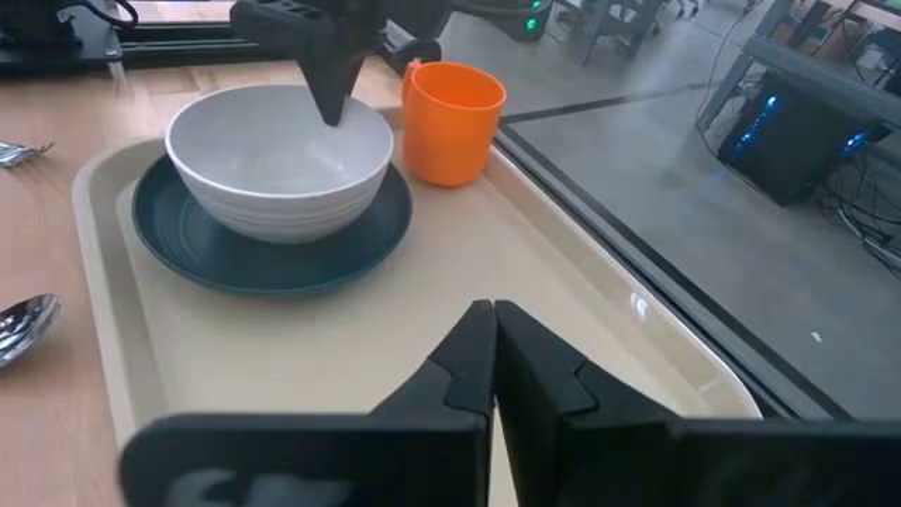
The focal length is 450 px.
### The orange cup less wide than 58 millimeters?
No

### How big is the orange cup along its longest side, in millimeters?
Best guess, 119 millimeters.

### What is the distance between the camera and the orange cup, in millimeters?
That's 386 millimeters.

